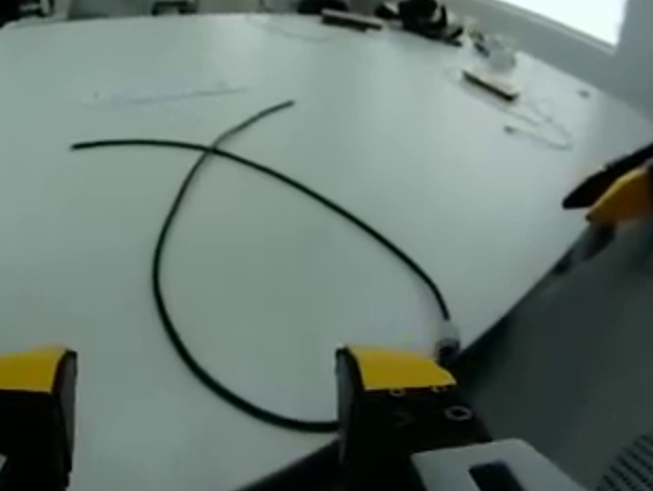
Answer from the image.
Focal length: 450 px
Give me the range from the camera to point x=189, y=119. Report lengths in cm.
Answer: 60.6 centimetres
Quick one: how much further out is point x=106, y=128 than point x=11, y=365, in cm?
Answer: 45.2 centimetres
Quick one: how much further out is point x=328, y=28 than point x=83, y=339, in cm?
Answer: 99.2 centimetres
Depth to point x=370, y=216, please. Report lengths in cm.
Answer: 51.1 centimetres
distance from camera to point x=159, y=447, in cm?
Answer: 25.4 centimetres
What's the 3D distance point x=11, y=365 to point x=106, y=128, in cm?
Answer: 53.8 centimetres
